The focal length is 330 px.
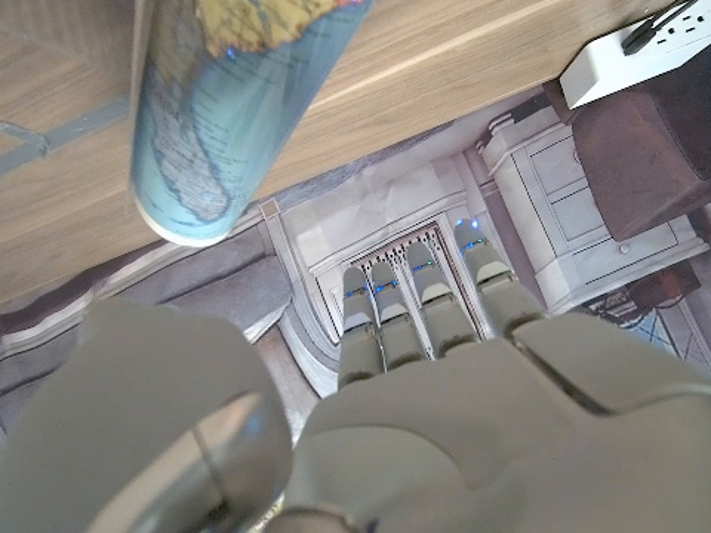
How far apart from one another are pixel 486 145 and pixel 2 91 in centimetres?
48.3

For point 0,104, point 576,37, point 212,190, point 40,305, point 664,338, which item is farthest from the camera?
point 40,305

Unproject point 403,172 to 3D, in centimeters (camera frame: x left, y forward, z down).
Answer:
(-7.0, 48.1, -12.5)

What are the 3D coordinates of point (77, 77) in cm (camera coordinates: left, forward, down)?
(16.9, 20.5, -10.5)

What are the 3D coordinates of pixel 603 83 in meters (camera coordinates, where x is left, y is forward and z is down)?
(-0.296, 0.398, -0.201)

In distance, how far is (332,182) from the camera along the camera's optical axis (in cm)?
49.8

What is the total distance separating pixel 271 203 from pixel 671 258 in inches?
22.01

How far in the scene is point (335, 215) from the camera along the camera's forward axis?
49.8 cm

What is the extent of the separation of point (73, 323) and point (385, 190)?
56.2 centimetres

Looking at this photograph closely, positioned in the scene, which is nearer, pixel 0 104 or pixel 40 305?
pixel 0 104

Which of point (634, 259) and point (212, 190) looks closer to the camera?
point (212, 190)

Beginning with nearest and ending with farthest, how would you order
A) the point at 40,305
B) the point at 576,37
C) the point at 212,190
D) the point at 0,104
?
the point at 212,190 → the point at 0,104 → the point at 576,37 → the point at 40,305

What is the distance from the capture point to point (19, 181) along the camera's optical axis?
27.7 cm

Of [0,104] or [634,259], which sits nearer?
[0,104]

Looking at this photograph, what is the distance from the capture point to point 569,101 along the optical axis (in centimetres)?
44.3

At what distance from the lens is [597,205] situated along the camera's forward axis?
0.446 m

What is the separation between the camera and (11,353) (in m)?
0.568

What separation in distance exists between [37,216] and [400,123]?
405 mm

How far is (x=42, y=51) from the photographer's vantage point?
183 millimetres

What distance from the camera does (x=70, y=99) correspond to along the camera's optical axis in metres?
0.219

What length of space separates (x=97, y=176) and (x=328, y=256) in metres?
0.283

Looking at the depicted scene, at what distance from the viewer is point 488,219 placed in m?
0.468

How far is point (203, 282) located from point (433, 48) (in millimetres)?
437
